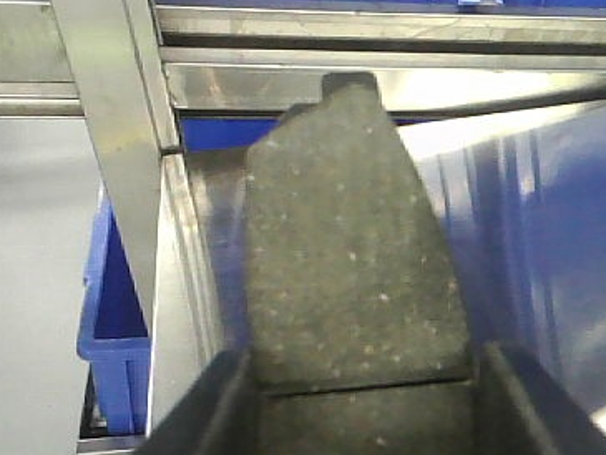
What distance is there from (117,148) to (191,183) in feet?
0.225

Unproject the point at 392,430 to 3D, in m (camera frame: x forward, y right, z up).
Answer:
(0.113, 0.012, -0.028)

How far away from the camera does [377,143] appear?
0.128 m

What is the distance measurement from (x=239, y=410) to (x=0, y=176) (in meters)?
2.118

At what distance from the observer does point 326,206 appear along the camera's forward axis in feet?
0.405

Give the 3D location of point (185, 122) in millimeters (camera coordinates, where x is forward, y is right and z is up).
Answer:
(683, -96, 87)

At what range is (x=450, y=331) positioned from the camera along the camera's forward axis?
11.5 centimetres

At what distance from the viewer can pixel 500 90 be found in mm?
674

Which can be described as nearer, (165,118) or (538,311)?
(538,311)

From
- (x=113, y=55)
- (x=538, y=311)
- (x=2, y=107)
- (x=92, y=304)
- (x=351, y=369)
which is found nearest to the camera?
(x=351, y=369)

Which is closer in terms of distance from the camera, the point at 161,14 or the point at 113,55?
the point at 113,55

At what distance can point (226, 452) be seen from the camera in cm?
9.5

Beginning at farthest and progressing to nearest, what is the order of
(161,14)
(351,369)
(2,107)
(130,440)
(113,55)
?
(130,440) > (2,107) > (161,14) > (113,55) > (351,369)

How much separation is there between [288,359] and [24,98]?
0.628 m

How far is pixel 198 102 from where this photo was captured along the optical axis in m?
0.648

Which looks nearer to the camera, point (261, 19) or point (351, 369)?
point (351, 369)

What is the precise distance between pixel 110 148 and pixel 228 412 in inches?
22.53

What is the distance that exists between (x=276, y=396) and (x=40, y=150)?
2.161 m

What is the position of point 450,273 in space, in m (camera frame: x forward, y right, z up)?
(0.120, 0.022, -0.007)

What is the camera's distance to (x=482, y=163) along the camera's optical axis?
61.3cm

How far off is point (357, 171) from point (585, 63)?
0.614 meters

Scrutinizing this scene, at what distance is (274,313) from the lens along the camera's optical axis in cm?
11.7

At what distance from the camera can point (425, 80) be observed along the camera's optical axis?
66.2 centimetres
